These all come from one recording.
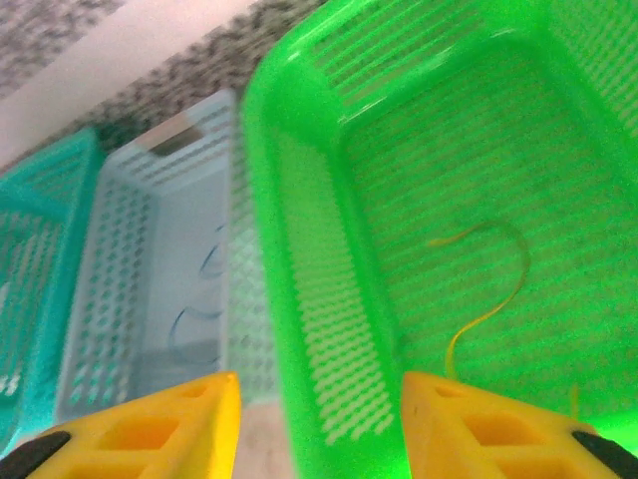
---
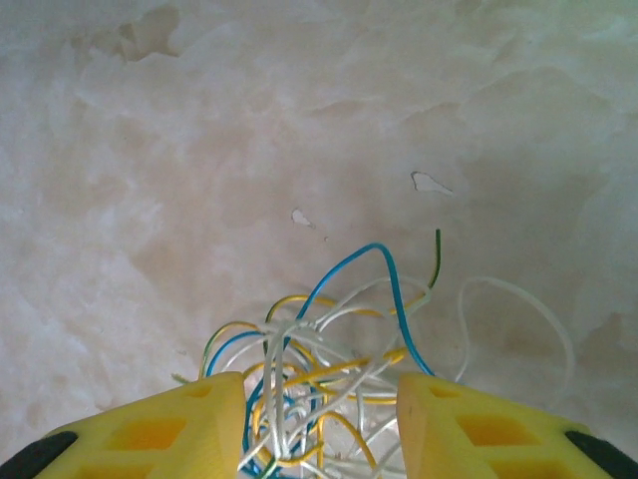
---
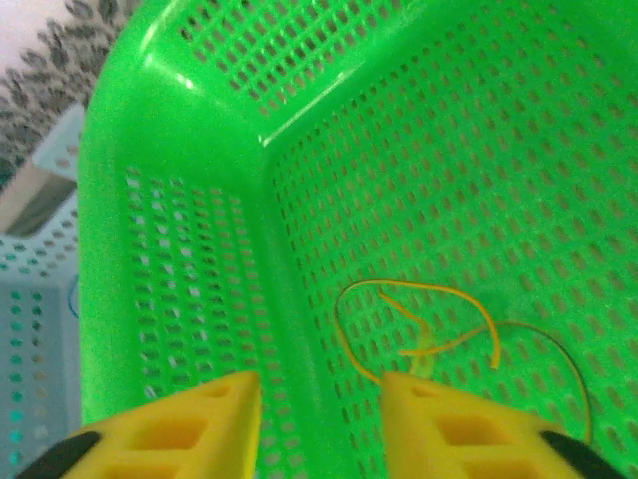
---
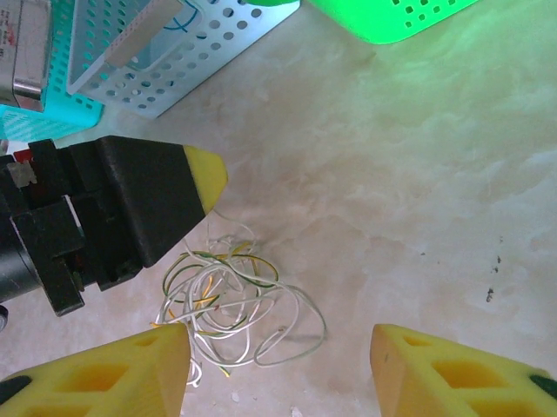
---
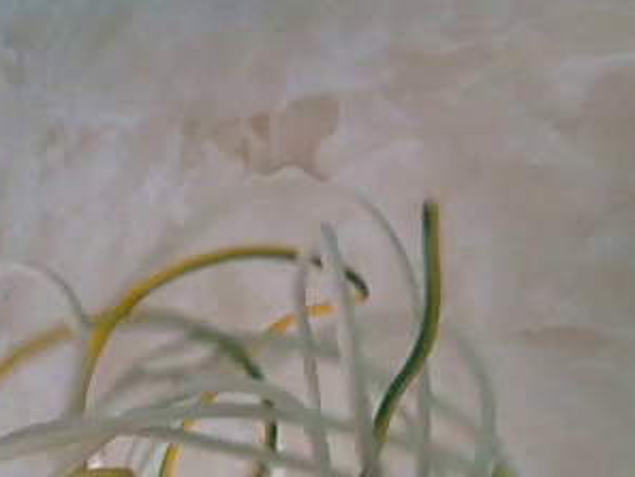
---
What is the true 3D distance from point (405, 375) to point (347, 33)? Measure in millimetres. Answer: 111
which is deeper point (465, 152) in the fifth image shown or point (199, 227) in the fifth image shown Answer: point (199, 227) in the fifth image shown
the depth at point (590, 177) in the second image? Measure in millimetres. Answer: 127
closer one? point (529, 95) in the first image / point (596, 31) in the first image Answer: point (596, 31) in the first image
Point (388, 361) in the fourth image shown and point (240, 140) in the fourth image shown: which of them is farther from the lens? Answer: point (240, 140) in the fourth image shown
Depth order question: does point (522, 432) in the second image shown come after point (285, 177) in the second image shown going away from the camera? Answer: nope
